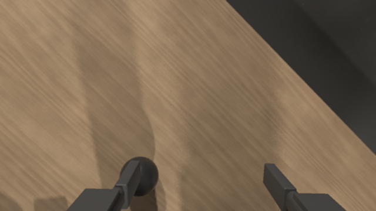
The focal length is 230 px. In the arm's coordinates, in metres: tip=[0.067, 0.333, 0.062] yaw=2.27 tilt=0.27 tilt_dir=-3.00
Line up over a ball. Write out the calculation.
Ball: at (146, 175)
Going straight down, the gripper lands at: (182, 149)
Offset right in the image ≈ -0.039 m
Offset up in the image ≈ -0.020 m
Image right, in the arm's axes = (cos(yaw), sin(yaw)) = (cos(2.27), sin(2.27)) = (-0.644, 0.765)
Image up, in the arm's axes = (-sin(yaw), cos(yaw)) = (-0.765, -0.644)
Move = offset right × image right + offset up × image up = -0.039 × (-0.644, 0.765) + (-0.020) × (-0.765, -0.644) = (0.040, -0.017) m
Goal = tip + move = (0.067, 0.333) + (0.040, -0.017) = (0.107, 0.316) m
Distance to move = √(0.040² + (-0.017)²) = 0.043 m
Already lined up (within 0.02 m)? 0.043 ≥ 0.02, so no
